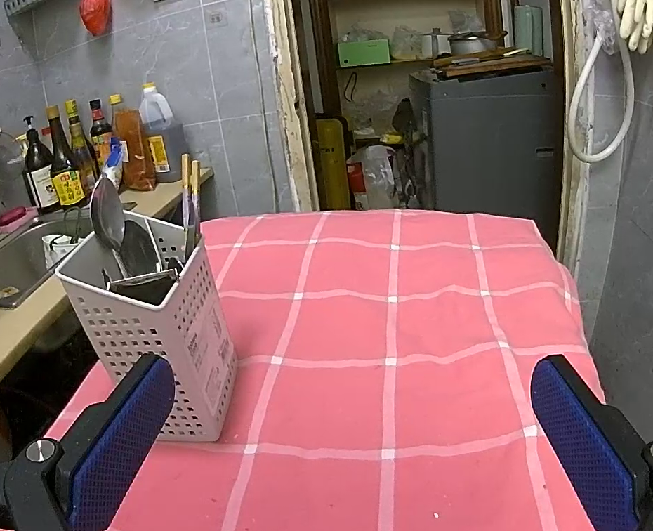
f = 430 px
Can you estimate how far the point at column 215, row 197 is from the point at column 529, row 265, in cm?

85.8 centimetres

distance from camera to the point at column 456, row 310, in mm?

435 millimetres

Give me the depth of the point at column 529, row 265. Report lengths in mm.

483 millimetres

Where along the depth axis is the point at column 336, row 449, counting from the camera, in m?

0.310 metres

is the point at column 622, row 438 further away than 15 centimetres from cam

No

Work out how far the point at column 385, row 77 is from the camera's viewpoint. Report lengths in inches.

82.4 inches

